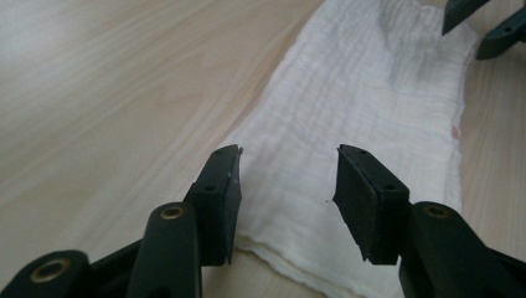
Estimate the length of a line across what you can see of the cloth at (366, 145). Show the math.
Real span ~ 14.1 cm
Edge pixels: (270, 80), (459, 208)
Span in pixels = sqrt((459 - 270)**2 + (208 - 80)**2) = 228 px
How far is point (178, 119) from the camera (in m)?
0.157
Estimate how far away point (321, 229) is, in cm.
14.2
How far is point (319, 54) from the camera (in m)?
0.190
